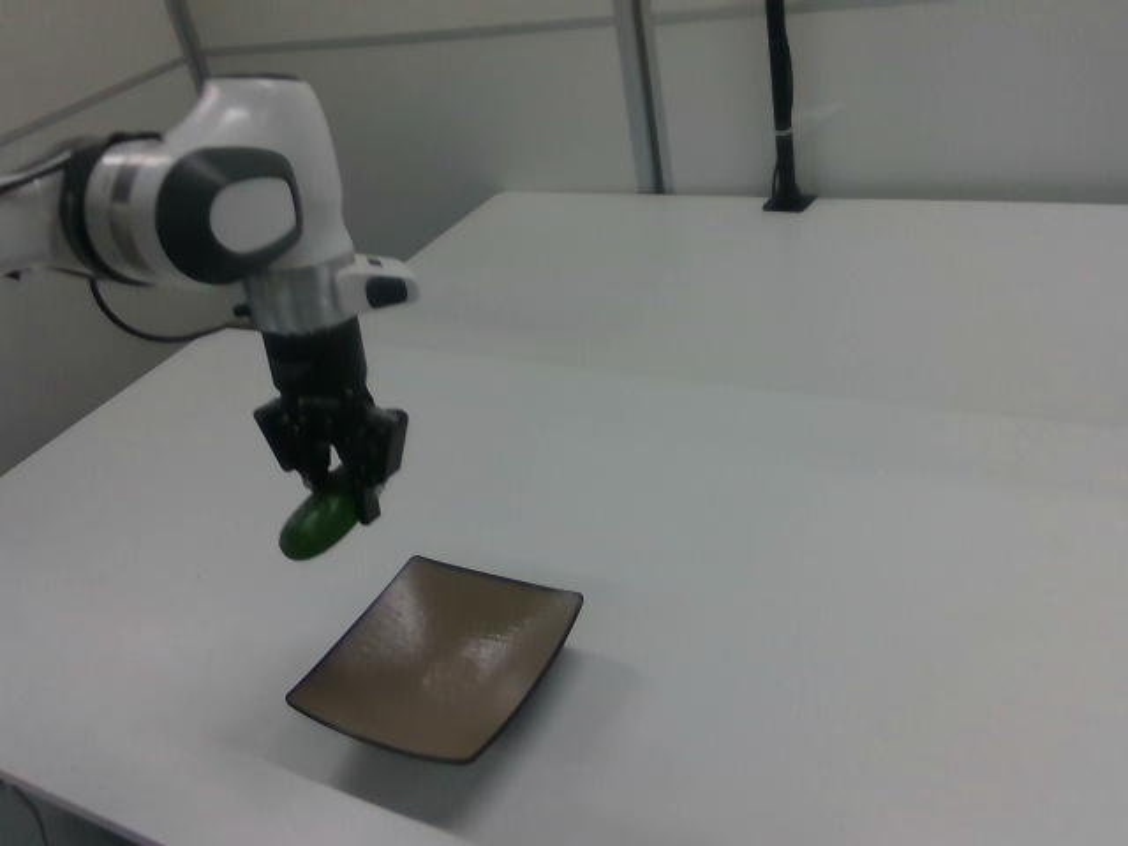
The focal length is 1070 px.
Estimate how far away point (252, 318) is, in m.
0.810
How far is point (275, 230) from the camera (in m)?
0.726
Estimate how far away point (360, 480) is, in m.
0.871
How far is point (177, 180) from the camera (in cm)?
67.8
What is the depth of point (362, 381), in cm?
84.8
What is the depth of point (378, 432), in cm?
84.2
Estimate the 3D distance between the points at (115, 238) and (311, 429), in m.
0.227
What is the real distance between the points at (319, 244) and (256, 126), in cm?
9.5
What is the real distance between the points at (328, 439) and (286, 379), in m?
0.068
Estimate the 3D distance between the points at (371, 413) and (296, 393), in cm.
5.9
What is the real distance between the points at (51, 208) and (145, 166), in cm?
8.4
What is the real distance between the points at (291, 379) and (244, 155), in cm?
18.2
